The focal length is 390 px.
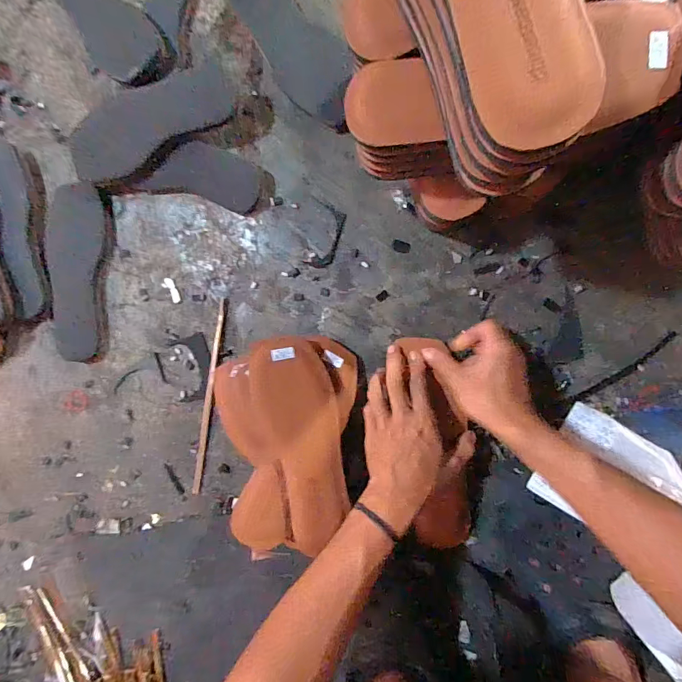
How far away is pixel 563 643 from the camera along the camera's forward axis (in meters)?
0.380

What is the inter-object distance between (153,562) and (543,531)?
487 mm

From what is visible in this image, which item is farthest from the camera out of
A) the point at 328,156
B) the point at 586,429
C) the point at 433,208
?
the point at 328,156

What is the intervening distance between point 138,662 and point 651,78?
80.7 cm

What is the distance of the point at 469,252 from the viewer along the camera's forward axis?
454 mm

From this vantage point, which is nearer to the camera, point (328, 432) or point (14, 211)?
point (328, 432)

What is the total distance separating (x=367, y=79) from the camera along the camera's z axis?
298 millimetres

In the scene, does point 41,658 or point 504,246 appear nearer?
point 504,246

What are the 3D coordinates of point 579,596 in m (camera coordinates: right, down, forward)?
(0.236, 0.253, 0.390)

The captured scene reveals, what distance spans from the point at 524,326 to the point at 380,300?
168 mm

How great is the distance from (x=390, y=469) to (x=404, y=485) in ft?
0.072

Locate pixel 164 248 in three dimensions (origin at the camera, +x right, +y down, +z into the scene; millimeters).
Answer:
(-233, -121, 519)

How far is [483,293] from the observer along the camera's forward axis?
1.495 ft

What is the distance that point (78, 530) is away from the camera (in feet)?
1.810

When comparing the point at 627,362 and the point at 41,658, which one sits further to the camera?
the point at 41,658

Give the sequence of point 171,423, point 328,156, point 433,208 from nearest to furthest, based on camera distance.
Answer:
point 433,208
point 328,156
point 171,423

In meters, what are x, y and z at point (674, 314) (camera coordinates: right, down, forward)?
(0.366, -0.029, 0.432)

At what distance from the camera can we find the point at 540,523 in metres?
0.422

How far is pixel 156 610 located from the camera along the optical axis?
52.0cm

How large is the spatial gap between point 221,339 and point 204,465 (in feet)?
0.550

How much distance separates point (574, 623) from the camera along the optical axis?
38.1cm

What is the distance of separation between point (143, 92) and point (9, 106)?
226mm

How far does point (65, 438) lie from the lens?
551 millimetres
